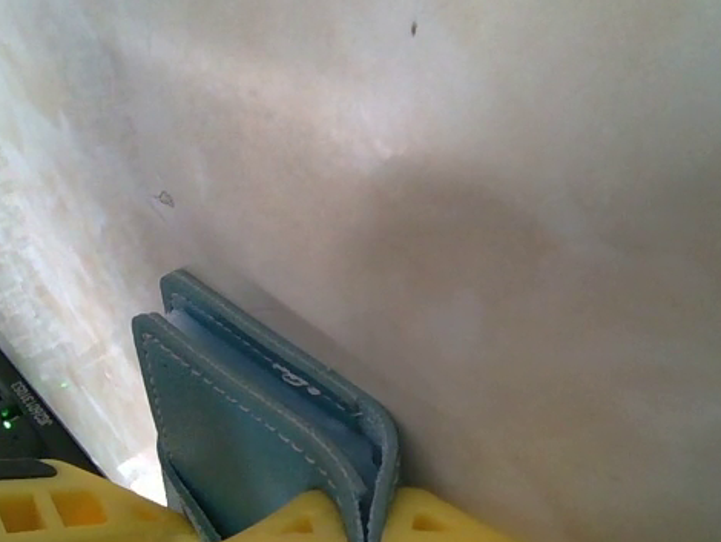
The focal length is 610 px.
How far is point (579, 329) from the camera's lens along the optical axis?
6.2cm

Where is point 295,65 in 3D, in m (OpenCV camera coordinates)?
(-0.008, -0.026, 0.078)

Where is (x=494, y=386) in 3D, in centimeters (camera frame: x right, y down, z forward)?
(1.7, 1.4, 7.4)

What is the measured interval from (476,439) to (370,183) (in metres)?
0.037

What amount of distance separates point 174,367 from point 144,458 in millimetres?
120

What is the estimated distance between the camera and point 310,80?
0.253 feet

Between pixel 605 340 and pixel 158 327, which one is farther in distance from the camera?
pixel 158 327

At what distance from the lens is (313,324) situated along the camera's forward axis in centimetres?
9.8

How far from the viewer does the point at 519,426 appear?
0.073 meters

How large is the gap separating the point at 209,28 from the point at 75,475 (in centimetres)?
10.1

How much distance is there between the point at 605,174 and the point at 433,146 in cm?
1.9

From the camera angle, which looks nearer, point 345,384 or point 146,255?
point 345,384

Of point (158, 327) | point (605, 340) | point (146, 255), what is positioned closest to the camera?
point (605, 340)

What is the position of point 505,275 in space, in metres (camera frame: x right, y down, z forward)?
(0.016, 0.001, 0.066)

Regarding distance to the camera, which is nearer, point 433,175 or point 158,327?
point 433,175

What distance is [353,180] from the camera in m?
0.078

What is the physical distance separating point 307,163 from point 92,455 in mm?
254

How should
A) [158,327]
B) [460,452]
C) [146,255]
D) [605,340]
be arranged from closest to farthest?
[605,340] → [460,452] → [158,327] → [146,255]

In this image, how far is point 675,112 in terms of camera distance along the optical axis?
0.048m

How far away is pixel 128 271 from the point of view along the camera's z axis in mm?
150

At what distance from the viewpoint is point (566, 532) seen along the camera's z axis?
74mm

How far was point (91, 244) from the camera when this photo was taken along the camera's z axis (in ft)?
0.534

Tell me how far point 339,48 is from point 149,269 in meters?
0.087
